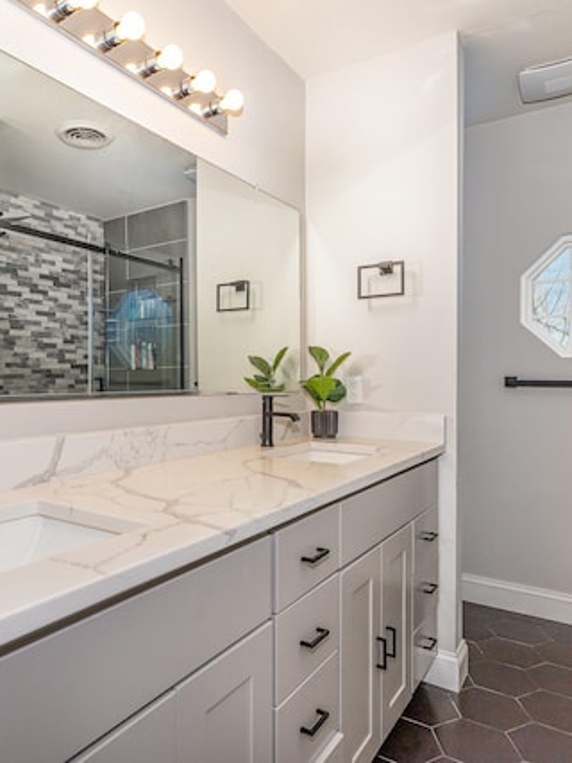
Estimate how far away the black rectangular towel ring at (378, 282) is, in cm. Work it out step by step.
Edge pixels: (356, 280), (405, 280)
True size: about 19.3 cm
Apparent size = 405 - 356 = 49 px
Focal length: about 560 px
Depth = focal length * true size / apparent size = 560 * 19.3 / 49 = 220.6 cm
